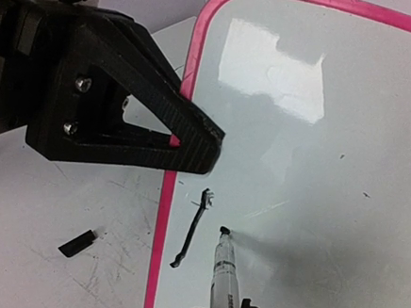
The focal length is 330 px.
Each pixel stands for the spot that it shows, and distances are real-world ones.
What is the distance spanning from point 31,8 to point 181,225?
11.3 cm

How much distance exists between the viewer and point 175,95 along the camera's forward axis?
0.13 m

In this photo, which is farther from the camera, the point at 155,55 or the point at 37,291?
the point at 37,291

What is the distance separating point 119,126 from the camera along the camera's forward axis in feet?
0.53

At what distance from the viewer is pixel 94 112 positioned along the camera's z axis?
143 mm

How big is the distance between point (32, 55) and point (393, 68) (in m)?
0.13

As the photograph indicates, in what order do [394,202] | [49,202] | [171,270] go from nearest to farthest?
[394,202]
[171,270]
[49,202]

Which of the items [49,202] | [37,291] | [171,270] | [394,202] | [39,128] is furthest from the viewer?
[49,202]

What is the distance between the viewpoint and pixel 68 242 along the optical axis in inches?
12.73

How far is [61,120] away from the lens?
0.430ft

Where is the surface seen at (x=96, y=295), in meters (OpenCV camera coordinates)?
(-0.110, 0.140, 0.291)

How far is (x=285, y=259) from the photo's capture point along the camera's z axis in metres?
0.13

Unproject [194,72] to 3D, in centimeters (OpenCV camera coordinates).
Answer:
(-0.4, -3.2, 12.6)

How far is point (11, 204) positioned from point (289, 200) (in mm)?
378

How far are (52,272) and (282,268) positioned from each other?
0.897 feet

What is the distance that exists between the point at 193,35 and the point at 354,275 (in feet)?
0.39

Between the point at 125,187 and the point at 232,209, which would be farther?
the point at 125,187

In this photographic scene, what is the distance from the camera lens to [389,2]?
446mm

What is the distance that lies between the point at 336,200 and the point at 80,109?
0.365 feet

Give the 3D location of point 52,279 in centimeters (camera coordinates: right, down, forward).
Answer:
(-16.3, 13.1, 30.0)

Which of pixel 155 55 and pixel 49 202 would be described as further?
pixel 49 202

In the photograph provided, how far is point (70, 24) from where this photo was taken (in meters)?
0.12

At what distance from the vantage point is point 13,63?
0.11 metres
